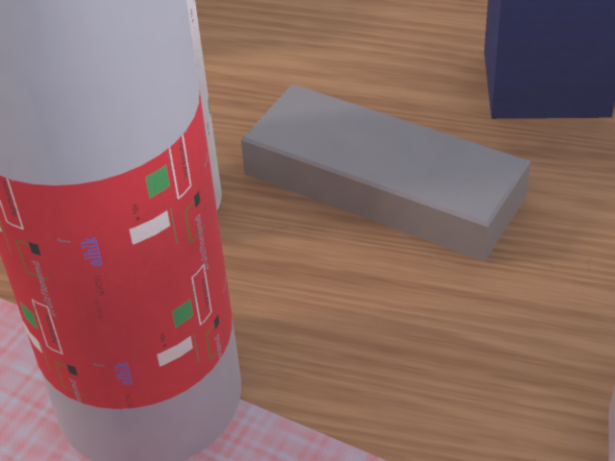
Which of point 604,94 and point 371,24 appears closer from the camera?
point 604,94

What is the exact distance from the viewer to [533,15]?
0.539 metres

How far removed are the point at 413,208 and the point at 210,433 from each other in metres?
0.140

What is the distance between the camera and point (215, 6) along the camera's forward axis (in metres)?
0.668

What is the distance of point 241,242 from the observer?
53.1 cm

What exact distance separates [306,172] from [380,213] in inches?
1.57

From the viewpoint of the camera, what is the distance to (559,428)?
1.478 ft

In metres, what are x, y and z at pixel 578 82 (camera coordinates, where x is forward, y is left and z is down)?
(0.565, -0.133, -0.073)

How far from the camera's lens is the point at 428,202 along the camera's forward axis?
50.9cm

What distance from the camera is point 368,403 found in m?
0.463

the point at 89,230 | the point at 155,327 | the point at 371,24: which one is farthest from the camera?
the point at 371,24

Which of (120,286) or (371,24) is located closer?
(120,286)

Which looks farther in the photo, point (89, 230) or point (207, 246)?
point (207, 246)

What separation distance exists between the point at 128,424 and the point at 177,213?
0.324 feet

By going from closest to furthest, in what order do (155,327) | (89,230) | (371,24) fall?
(89,230) < (155,327) < (371,24)

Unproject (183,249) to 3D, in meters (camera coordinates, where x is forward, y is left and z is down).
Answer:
(0.378, 0.041, 0.006)

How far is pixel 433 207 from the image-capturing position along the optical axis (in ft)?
1.666

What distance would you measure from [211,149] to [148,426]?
0.143 metres

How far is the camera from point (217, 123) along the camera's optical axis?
1.944 ft

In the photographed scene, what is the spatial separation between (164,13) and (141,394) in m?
0.148

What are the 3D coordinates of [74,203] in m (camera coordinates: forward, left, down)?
(0.344, 0.069, -0.008)

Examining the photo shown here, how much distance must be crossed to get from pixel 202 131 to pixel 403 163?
0.176 meters

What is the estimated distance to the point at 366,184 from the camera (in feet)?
1.709
